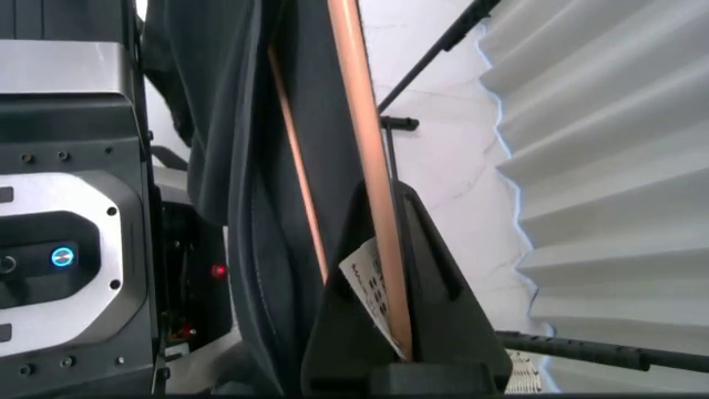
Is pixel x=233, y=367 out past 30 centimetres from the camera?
Yes
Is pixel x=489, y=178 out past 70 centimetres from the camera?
Yes
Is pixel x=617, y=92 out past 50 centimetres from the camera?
Yes
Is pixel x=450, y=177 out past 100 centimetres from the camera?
Yes
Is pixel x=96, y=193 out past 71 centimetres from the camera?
No
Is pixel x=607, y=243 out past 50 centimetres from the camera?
Yes
